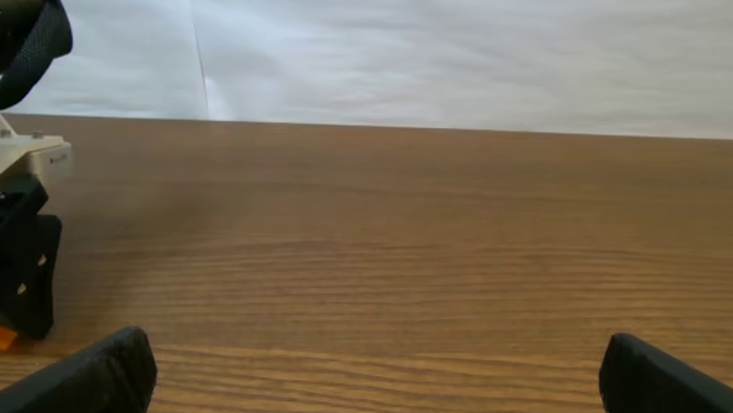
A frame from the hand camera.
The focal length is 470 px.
1. How much is the distance from the surface at (645, 100) to the surface at (629, 268)?
Around 321 mm, point to point.
2. What is the depth value of the surface at (443, 308)?
345 mm, roughly.
3. How far is it from the surface at (443, 308) over to the surface at (383, 104)?
Roughly 350 mm.
4. how far between the surface at (691, 97) and the surface at (476, 190)
I get 347 mm.
5. how far away is the surface at (629, 268) from the camera in this shot
Approximately 389 mm.
